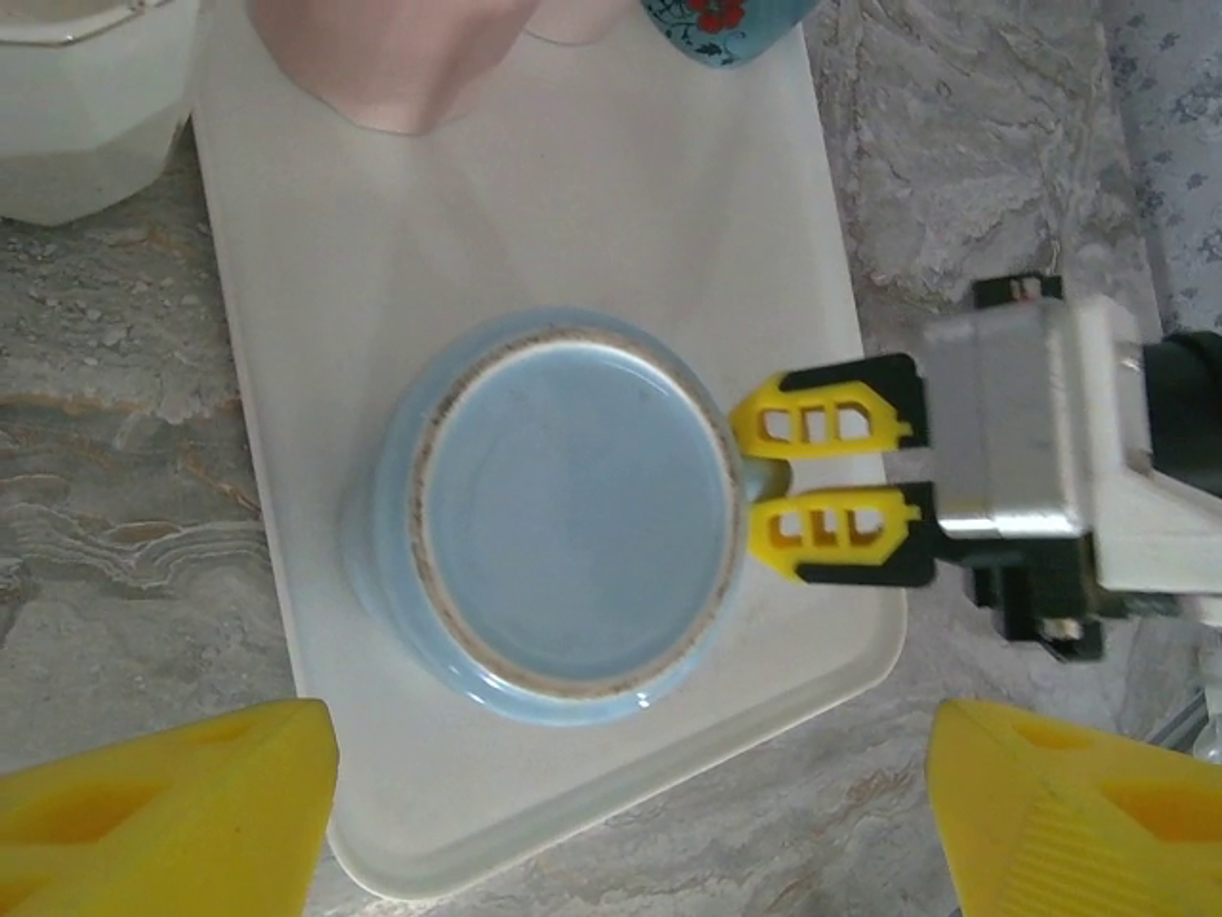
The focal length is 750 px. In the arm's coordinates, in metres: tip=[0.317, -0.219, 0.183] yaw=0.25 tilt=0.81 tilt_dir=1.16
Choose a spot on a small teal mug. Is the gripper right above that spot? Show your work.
Small teal mug: pixel (718, 33)
Where the gripper would land: (411, 669)
Gap right in the picture ≈ 0.132 m
Gap up in the picture ≈ 0.250 m
Picture right, in the arm's axes = (cos(yaw), sin(yaw)) = (cos(0.25), sin(0.25)) = (0.969, 0.247)
Picture up, in the arm's axes = (-sin(yaw), cos(yaw)) = (-0.247, 0.969)
Move = gap right * picture right + gap up * picture up = 0.132 * (0.969, 0.247) + 0.250 * (-0.247, 0.969) = (0.066, 0.275) m
Target = tip + move = (0.317, -0.219) + (0.066, 0.275) = (0.383, 0.056) m
Length of the move = sqrt(0.066^2 + 0.275^2) = 0.283 m
Lined up (within 0.02 m)? 0.283 >= 0.02, so no
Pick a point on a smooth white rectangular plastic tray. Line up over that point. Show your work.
Smooth white rectangular plastic tray: pixel (634, 182)
Where the gripper would land: (411, 669)
Gap right in the picture ≈ 0.104 m
Gap up in the picture ≈ 0.183 m
Picture right, in the arm's axes = (cos(yaw), sin(yaw)) = (cos(0.25), sin(0.25)) = (0.969, 0.247)
Picture up, in the arm's axes = (-sin(yaw), cos(yaw)) = (-0.247, 0.969)
Move = gap right * picture right + gap up * picture up = 0.104 * (0.969, 0.247) + 0.183 * (-0.247, 0.969) = (0.056, 0.203) m
Target = tip + move = (0.317, -0.219) + (0.056, 0.203) = (0.373, -0.016) m
Length of the move = sqrt(0.056^2 + 0.203^2) = 0.211 m
Already lined up (within 0.02 m)? 0.211 >= 0.02, so no
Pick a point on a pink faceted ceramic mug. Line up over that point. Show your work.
Pink faceted ceramic mug: pixel (396, 65)
Where the gripper would land: (411, 669)
Gap right in the picture ≈ -0.004 m
Gap up in the picture ≈ 0.170 m
Picture right, in the arm's axes = (cos(yaw), sin(yaw)) = (cos(0.25), sin(0.25)) = (0.969, 0.247)
Picture up, in the arm's axes = (-sin(yaw), cos(yaw)) = (-0.247, 0.969)
Move = gap right * picture right + gap up * picture up = -0.004 * (0.969, 0.247) + 0.170 * (-0.247, 0.969) = (-0.046, 0.164) m
Target = tip + move = (0.317, -0.219) + (-0.046, 0.164) = (0.271, -0.055) m
Length of the move = sqrt((-0.046)^2 + 0.164^2) = 0.170 m
Already lined up (within 0.02 m)? 0.170 >= 0.02, so no
